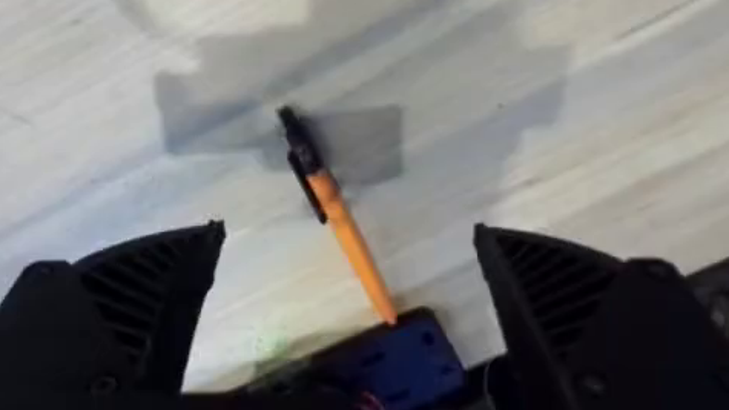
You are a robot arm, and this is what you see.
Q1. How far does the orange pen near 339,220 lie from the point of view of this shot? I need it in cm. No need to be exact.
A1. 29 centimeters

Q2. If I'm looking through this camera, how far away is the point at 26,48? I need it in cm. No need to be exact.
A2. 22 centimeters

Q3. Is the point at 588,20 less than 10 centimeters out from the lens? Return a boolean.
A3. False

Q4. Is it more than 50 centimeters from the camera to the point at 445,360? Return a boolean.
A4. False

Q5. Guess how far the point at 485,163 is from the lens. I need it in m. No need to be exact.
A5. 0.30 meters

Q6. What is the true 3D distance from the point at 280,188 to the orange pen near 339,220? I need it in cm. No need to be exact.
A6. 3 centimeters

